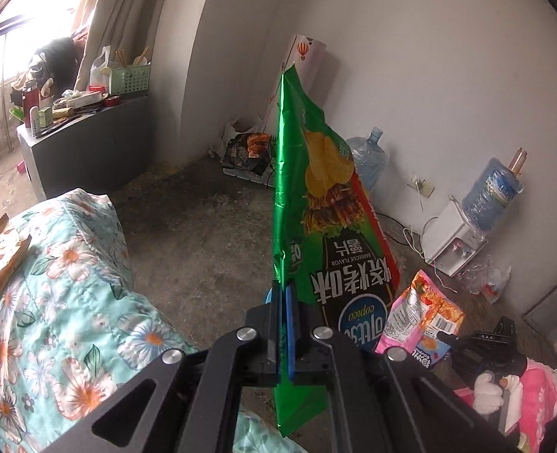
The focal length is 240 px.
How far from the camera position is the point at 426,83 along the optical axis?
35.59 inches

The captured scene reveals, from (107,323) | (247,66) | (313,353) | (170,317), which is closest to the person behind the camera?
(313,353)

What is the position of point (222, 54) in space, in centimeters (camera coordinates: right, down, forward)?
(-27.1, -82.9, 89.0)

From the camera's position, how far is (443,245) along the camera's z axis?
111.1 cm

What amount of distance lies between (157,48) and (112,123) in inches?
17.38

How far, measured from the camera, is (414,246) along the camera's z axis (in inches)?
50.70

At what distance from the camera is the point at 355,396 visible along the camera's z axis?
48 millimetres

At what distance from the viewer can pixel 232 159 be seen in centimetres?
107.9

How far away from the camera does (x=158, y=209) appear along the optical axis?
90.4cm

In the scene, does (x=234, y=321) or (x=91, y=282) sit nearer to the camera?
(x=91, y=282)

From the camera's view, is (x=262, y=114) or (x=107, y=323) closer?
(x=107, y=323)

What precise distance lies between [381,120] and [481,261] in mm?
1094

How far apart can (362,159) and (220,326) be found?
97.7 centimetres

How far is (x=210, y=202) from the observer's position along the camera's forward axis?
1029 millimetres

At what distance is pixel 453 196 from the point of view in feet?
3.809

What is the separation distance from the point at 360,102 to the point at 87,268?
1.367 m

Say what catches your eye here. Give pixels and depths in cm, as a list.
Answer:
- green chip bag [319,203]: 13.1 cm

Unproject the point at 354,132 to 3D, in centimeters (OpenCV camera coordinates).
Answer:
(43.7, -54.4, 124.5)
